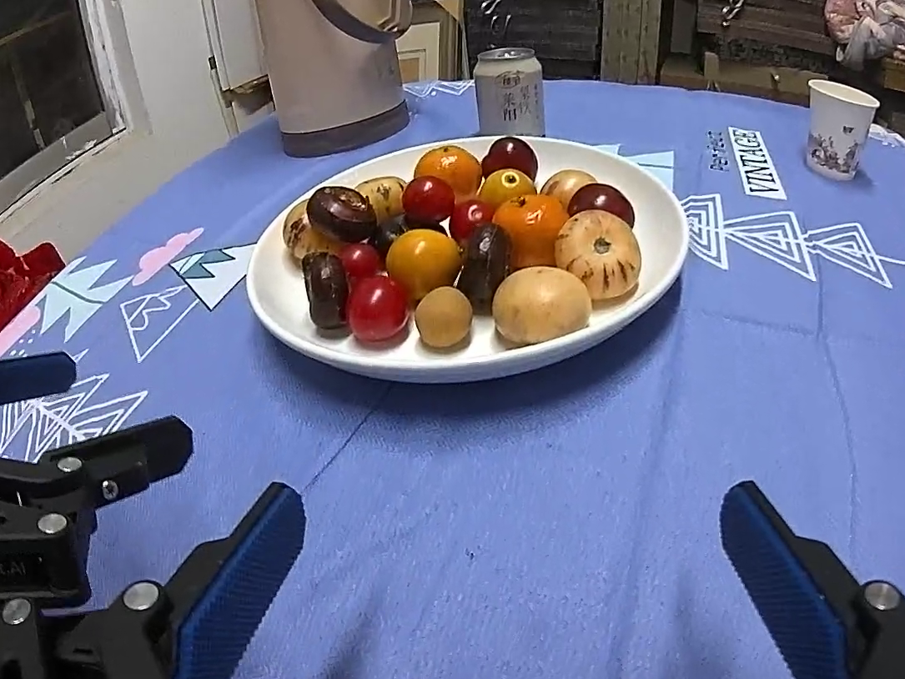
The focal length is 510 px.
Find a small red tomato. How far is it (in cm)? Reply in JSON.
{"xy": [377, 303], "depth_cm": 23.7}
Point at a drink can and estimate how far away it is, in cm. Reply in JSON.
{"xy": [507, 77], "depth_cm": 42.0}
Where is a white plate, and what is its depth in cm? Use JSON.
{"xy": [275, 288], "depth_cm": 27.3}
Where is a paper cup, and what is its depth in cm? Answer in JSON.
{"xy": [841, 110], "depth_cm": 35.2}
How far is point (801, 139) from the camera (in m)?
0.47
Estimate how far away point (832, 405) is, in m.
0.21
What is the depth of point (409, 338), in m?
0.25
